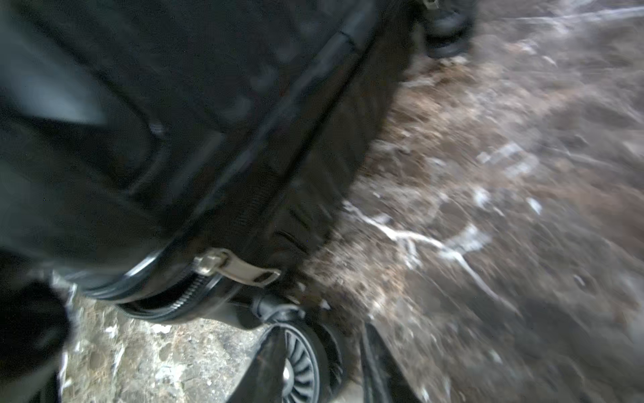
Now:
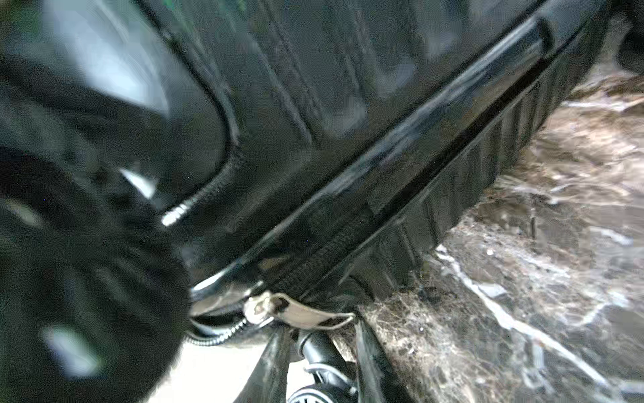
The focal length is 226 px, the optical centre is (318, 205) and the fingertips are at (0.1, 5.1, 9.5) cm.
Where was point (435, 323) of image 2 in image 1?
[353, 256]
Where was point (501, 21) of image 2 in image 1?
[320, 38]
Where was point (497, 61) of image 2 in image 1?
[326, 62]
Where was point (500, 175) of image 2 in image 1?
[373, 139]
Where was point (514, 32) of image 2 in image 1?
[330, 44]
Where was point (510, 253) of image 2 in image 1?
[388, 191]
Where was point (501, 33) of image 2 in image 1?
[322, 45]
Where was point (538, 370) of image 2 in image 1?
[413, 256]
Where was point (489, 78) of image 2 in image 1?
[325, 74]
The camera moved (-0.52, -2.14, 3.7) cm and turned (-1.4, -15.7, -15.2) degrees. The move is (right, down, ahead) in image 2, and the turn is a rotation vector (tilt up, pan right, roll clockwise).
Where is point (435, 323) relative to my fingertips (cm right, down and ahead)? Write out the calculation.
In image 1: (353, 256)
Lens distortion: small
Without the rotation = (353, 256) rotated by (1.4, 15.7, 15.2) degrees = (404, 270)
Shift in y = 270 - 323 = -53 px
Pixels from centre = 270 - 205 = 65 px
Depth = (focal length * move down - pixels from centre * move ahead) / shift = (226 * (-2.14) - 65 * 3.7) / (-53) = (-483.64 - 240.5) / (-53) = -724.14 / (-53) = 13.7 cm
Right of the camera ~ 7.1 cm
Down from the camera ~ 6.7 cm
From the fingertips = (right, down, depth) - fingertips = (7.1, 6.7, 13.7) - (0.1, 5.1, 9.5) = (7.0, 1.6, 4.2) cm
Is that point where the fingertips would close? no
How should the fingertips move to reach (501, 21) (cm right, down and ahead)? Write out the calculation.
In image 1: (320, 38)
Lens distortion: small, but non-square pixels can throw off triangulation
Estimated depth ~ 7.7 cm
Right of the camera ~ 6.2 cm
Down from the camera ~ -5.8 cm
From the fingertips = (right, down, depth) - fingertips = (6.2, -5.8, 7.7) - (0.1, 5.1, 9.5) = (6.1, -10.9, -1.8) cm
Is that point where the fingertips would close? no
